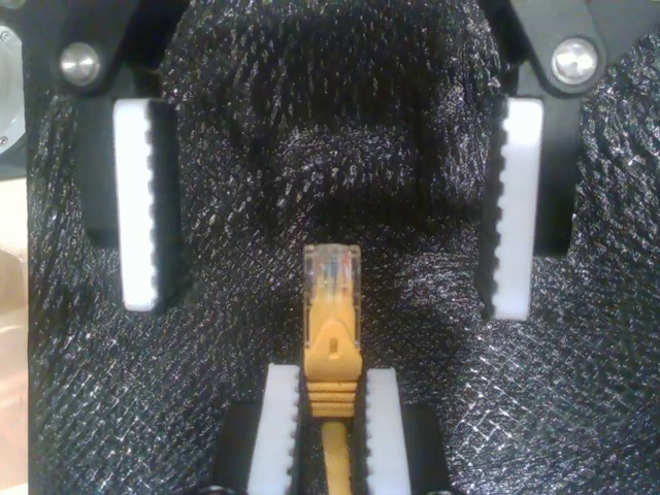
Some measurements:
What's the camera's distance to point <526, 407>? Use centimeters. 38.4 centimeters
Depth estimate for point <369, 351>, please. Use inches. 15.7 inches
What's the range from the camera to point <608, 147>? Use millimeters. 404 millimeters
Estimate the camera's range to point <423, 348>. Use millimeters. 396 millimeters
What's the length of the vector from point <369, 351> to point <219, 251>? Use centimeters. 12.0 centimeters
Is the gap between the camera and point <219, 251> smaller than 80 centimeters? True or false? true
